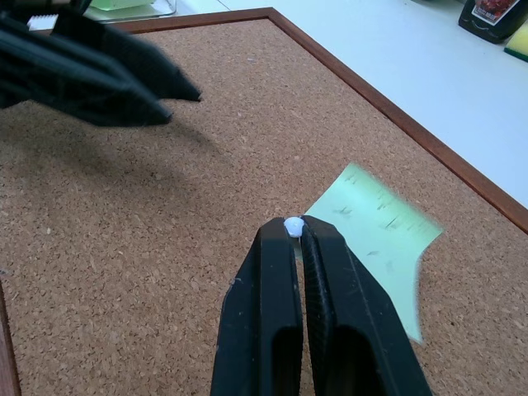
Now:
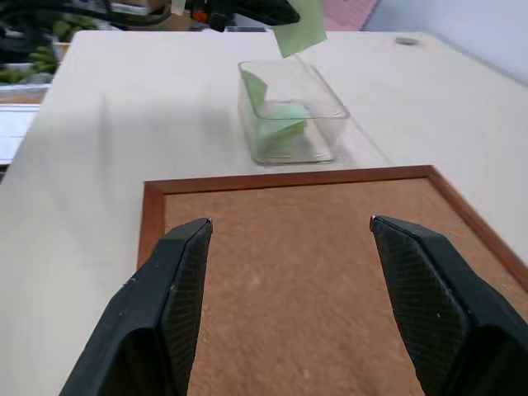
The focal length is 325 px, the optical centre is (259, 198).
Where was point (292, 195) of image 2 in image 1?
hidden
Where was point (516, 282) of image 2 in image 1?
[346, 85]
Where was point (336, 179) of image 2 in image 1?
[174, 23]
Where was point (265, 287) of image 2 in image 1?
hidden
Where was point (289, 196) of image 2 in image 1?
hidden
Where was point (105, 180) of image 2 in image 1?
out of view
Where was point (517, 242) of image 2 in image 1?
[348, 59]
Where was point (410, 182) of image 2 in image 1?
[252, 22]
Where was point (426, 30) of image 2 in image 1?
out of view
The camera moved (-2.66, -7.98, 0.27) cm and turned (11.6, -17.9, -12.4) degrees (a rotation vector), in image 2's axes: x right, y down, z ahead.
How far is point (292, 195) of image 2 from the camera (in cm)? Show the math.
Match in image 1: hidden, so can't triangulate
Depth ≈ 29.7 cm
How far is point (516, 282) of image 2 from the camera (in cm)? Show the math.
Match in image 1: (346, 85)
Lens distortion: small
With the camera's turn undone = (346, 85) rotated by (-11.6, 17.9, 12.4) degrees = (480, 178)
Shift in y = 178 − 282 = -104 px
Pixels from centre = 178 − 198 = -20 px
Depth = (focal length × move down − pixels from centre × move ahead) / shift = (325 × (-7.98) − (-20) × 0.27) / (-104) = (-2593.5 − (-5.4)) / (-104) = -2588.1 / (-104) = 24.9 cm
